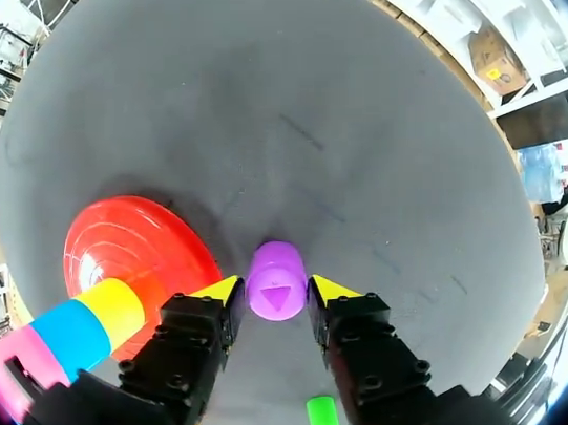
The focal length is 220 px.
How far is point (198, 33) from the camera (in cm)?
15.4
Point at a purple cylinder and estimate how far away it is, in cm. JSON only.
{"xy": [277, 282], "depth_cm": 9.6}
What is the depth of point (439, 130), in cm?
16.3
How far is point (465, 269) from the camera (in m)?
0.17
